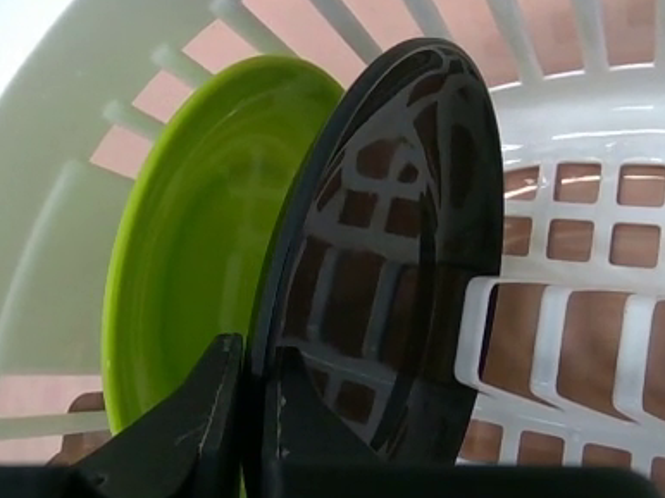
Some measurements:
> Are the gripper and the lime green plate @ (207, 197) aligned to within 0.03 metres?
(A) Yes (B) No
A
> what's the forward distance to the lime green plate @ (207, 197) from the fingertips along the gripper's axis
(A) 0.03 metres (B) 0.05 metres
B
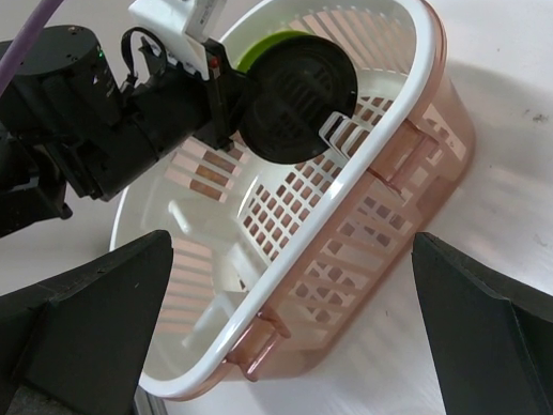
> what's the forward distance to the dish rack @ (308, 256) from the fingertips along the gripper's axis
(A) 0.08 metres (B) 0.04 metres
A
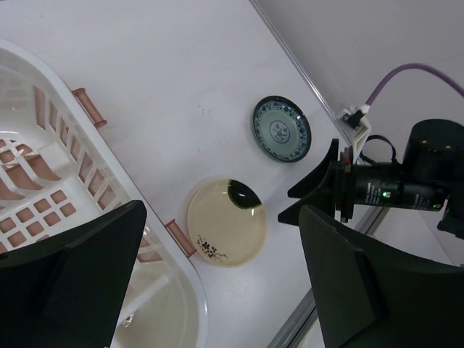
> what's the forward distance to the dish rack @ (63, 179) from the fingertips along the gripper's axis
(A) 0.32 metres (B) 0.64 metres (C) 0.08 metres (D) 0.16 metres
D
